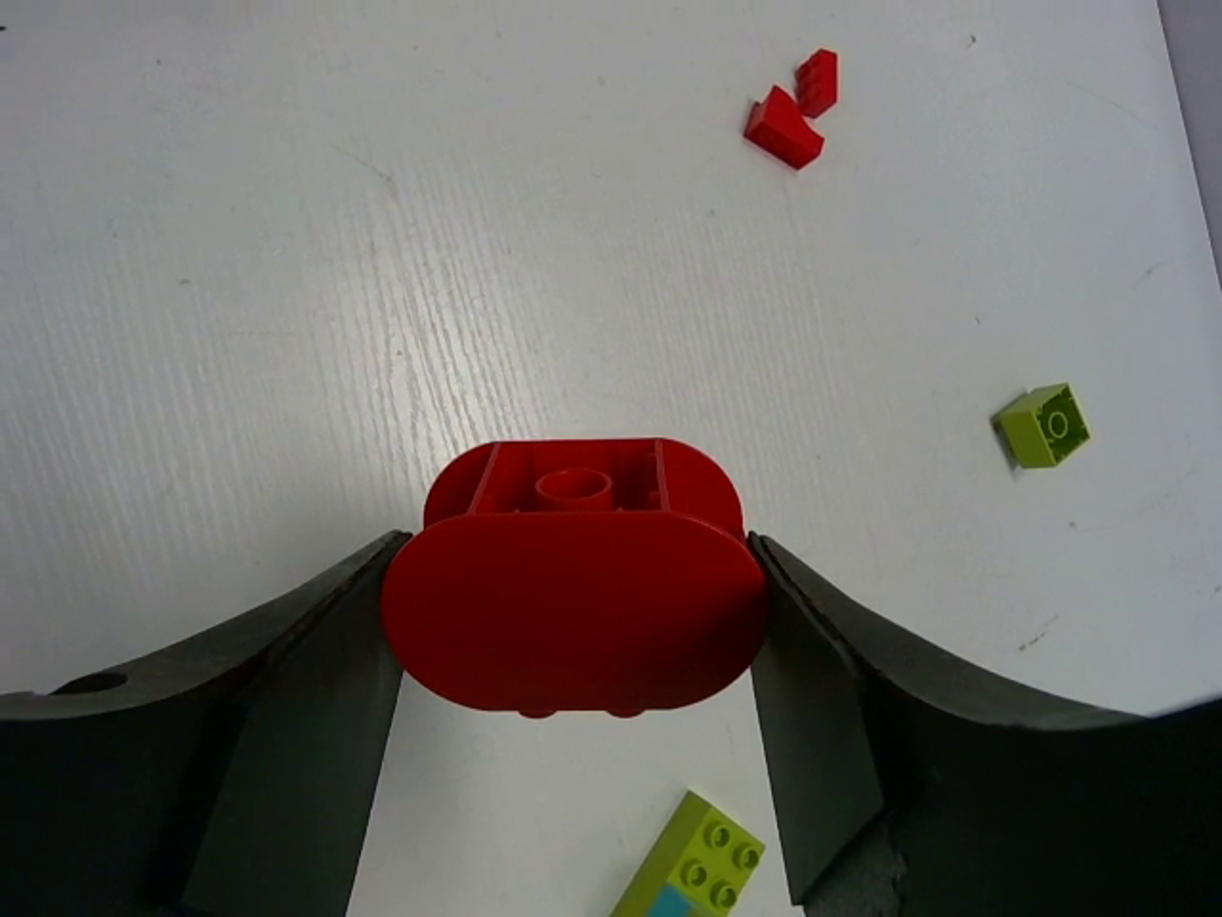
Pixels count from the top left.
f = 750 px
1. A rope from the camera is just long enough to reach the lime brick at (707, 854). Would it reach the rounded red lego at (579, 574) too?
Yes.
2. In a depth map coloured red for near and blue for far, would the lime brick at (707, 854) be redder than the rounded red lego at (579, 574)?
No.
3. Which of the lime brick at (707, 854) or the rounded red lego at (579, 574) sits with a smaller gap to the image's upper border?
The rounded red lego.
